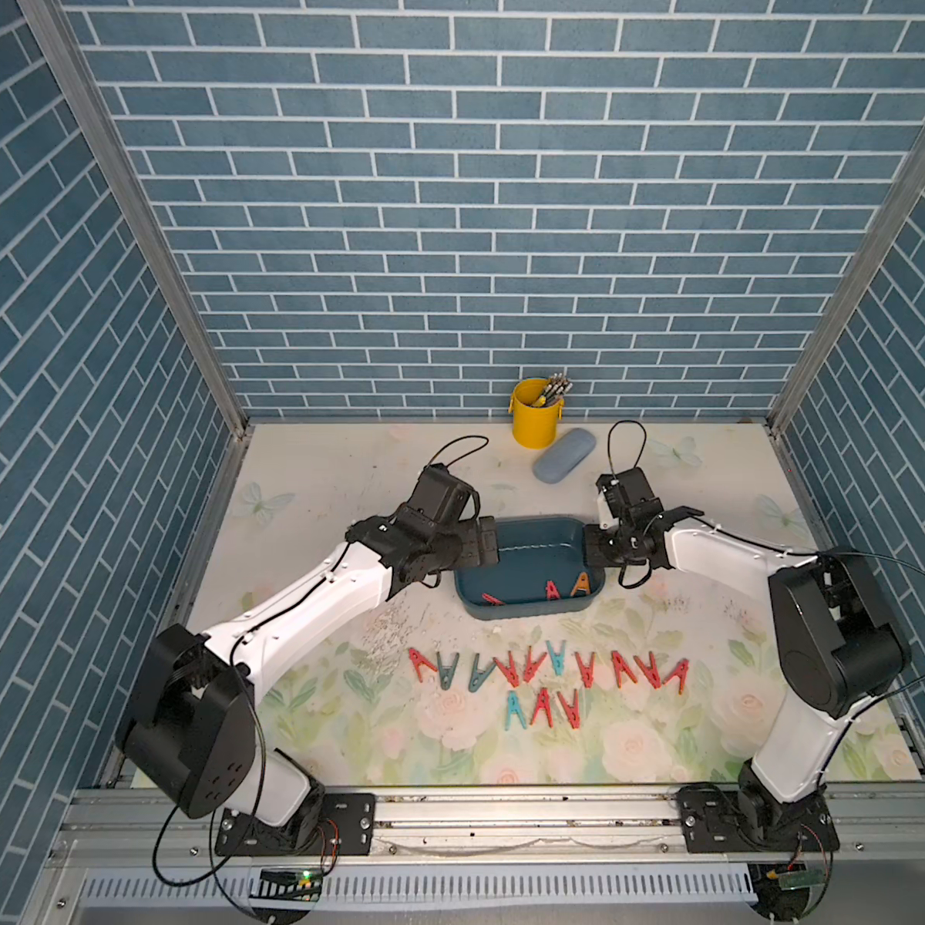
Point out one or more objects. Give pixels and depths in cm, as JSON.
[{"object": "pens in bucket", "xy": [558, 386], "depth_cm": 105.9}, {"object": "yellow metal bucket", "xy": [535, 422], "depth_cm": 114.2}]
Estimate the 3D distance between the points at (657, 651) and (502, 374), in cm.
60.9
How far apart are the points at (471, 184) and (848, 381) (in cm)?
76.0
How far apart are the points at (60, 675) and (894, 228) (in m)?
1.399
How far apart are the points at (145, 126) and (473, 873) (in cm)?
111.9
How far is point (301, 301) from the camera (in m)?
1.044
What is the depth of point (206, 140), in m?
0.834
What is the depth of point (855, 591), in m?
0.515
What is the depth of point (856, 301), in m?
1.017
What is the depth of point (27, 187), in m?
0.685
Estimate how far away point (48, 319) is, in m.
0.729
